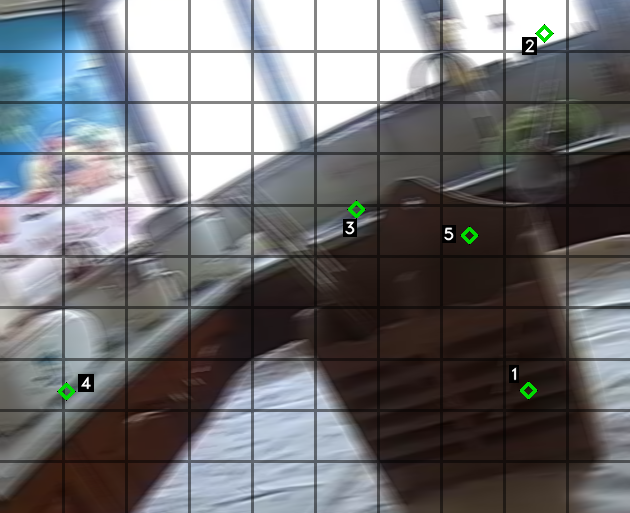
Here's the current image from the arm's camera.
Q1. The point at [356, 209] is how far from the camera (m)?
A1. 1.93

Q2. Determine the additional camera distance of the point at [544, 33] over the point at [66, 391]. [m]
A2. 0.34

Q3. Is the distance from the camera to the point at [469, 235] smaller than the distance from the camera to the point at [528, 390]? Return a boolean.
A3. False

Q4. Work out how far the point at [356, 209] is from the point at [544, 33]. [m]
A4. 0.85

